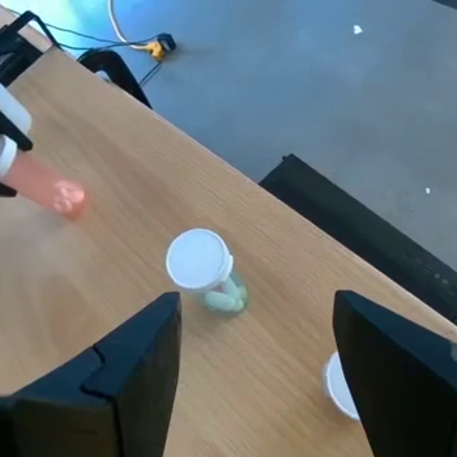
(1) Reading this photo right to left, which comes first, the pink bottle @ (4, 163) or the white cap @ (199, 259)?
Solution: the white cap
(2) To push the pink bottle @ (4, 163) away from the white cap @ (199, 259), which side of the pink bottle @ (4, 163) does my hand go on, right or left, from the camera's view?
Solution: right
